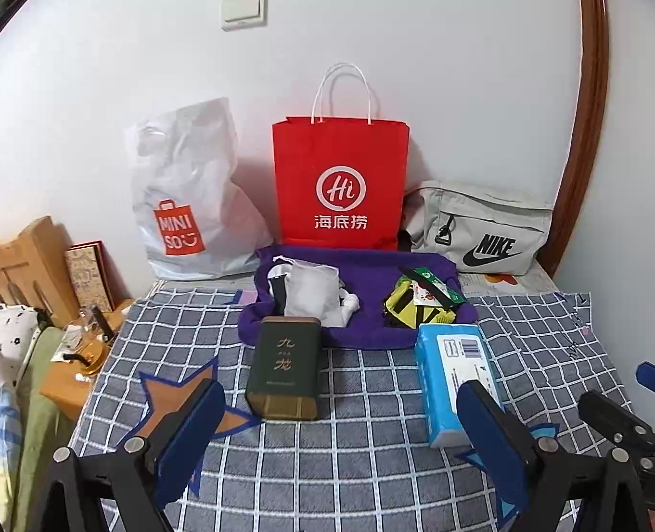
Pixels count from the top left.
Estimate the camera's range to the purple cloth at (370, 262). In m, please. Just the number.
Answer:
0.565
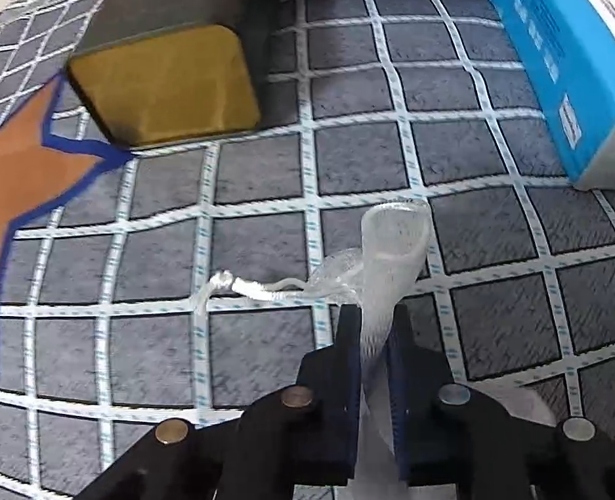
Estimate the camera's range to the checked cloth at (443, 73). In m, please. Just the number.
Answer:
0.178
